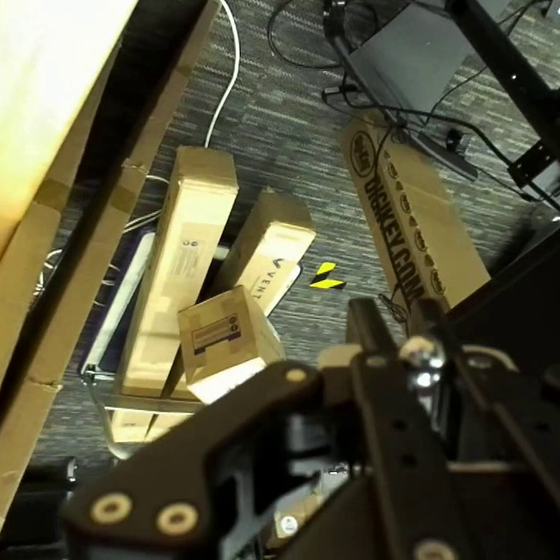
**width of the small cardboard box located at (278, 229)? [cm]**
20.5 cm.

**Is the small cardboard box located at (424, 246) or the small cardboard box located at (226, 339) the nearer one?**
The small cardboard box located at (424, 246).

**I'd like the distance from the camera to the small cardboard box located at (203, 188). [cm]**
146.6 cm.

